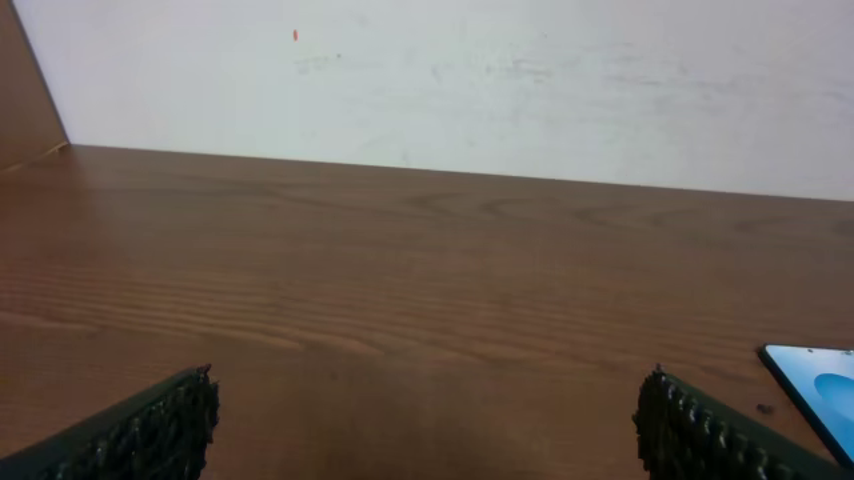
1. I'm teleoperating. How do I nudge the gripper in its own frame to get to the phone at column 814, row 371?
right by 28.6 centimeters; down by 15.6 centimeters; forward by 17.4 centimeters
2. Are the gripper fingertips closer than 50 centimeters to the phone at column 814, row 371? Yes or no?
yes
